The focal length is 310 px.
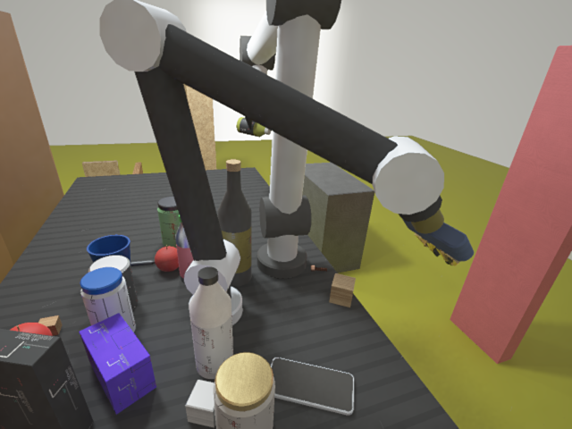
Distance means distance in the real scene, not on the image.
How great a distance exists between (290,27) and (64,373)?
61.6 cm

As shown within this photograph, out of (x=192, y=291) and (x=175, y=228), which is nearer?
(x=192, y=291)

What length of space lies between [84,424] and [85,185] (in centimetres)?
105.6

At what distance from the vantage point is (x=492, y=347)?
4.729 feet

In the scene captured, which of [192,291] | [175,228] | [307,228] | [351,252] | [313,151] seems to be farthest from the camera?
[351,252]

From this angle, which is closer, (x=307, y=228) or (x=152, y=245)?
(x=307, y=228)

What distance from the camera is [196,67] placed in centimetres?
40.8

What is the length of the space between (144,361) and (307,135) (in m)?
0.418

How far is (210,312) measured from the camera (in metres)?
0.464

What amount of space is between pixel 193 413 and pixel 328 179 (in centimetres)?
160.6

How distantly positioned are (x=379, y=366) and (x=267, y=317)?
23.9 centimetres

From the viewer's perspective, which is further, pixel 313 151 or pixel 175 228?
pixel 175 228

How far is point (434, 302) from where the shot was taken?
5.857 ft

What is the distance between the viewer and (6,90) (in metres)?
0.966

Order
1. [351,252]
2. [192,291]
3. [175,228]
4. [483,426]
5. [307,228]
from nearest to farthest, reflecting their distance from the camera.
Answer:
[192,291] → [307,228] → [175,228] → [483,426] → [351,252]

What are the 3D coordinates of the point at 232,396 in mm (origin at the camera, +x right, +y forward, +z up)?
(-67, 386, -229)

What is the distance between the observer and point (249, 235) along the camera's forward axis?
0.705 meters

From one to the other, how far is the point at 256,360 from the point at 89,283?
12.54 inches

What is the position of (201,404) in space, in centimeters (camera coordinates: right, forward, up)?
(-12.3, 44.6, -27.7)

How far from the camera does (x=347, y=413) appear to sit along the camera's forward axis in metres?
0.480

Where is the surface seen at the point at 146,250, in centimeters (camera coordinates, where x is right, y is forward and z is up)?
(-39.2, 85.7, -10.2)

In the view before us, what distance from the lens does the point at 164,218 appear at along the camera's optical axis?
0.826 metres

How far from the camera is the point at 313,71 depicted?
0.577 metres
